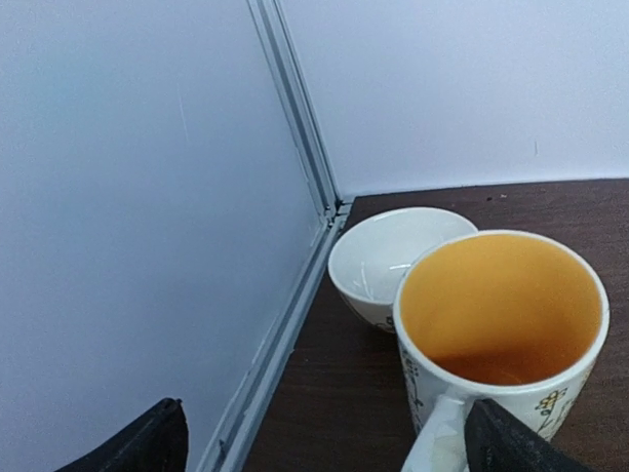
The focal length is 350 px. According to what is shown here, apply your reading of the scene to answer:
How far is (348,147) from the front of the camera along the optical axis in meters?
0.48

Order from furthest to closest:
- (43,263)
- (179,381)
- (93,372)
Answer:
1. (179,381)
2. (93,372)
3. (43,263)

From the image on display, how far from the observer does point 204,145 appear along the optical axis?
0.968ft

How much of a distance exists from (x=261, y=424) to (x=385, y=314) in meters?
0.12

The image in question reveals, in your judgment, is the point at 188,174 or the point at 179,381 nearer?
the point at 179,381

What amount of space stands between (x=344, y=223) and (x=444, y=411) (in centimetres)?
37.5

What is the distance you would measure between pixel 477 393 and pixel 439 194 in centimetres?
36.6

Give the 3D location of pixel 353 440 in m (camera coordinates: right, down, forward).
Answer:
(0.025, 0.134, 0.198)

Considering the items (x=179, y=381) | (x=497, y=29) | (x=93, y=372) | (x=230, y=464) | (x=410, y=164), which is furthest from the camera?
(x=410, y=164)

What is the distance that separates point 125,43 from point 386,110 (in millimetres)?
332

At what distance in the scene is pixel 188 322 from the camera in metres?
0.26

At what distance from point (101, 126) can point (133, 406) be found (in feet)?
0.63

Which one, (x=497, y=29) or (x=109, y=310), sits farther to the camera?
(x=497, y=29)

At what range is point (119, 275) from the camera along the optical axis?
0.20 metres

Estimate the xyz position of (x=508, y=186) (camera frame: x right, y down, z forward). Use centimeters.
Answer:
(25.1, -6.6, 39.7)

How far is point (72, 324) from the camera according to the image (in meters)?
0.17

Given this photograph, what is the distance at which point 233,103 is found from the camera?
0.34 m

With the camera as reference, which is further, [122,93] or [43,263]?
[122,93]

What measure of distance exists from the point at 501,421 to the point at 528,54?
1.421 ft

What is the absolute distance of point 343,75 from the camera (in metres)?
0.43

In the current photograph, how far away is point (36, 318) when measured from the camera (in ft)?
0.48

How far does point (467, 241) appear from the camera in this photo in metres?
0.15

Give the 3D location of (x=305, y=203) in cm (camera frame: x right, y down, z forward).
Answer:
(-1.3, -4.5, 47.9)
